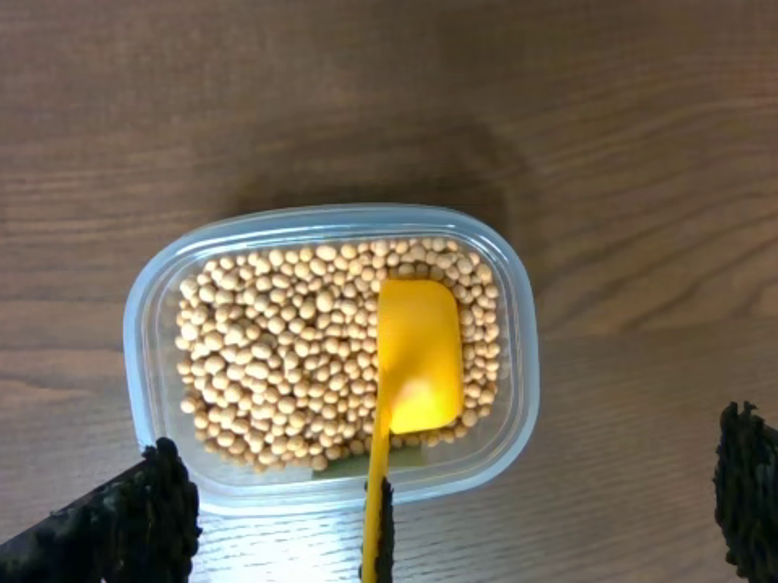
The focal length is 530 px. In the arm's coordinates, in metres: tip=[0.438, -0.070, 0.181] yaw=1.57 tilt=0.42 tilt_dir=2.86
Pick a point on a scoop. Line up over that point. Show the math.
Scoop: pixel (417, 329)
Spot straight below the gripper: (401, 370)
Error right in the image ≈ 0.007 m
Error up in the image ≈ 0.016 m
Image right, in the arm's axes = (cos(yaw), sin(yaw)) = (cos(1.57), sin(1.57)) = (0.001, 1.000)
Image up, in the arm's axes = (-sin(yaw), cos(yaw)) = (-1.000, 0.001)
Move = error right × image right + error up × image up = 0.007 × (0.001, 1.000) + 0.016 × (-1.000, 0.001) = (-0.016, 0.007) m
Target = tip + move = (0.438, -0.070) + (-0.016, 0.007) = (0.422, -0.063) m
Distance to move = √((-0.016)² + 0.007²) = 0.017 m
Already lined up (within 0.02 m)? 0.017 < 0.02, so yes
